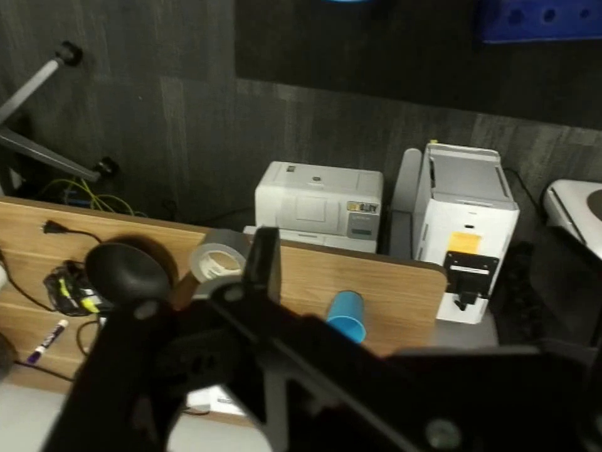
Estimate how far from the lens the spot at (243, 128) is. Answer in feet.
4.8
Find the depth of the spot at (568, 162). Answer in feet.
4.2
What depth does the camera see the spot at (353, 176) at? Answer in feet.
4.7
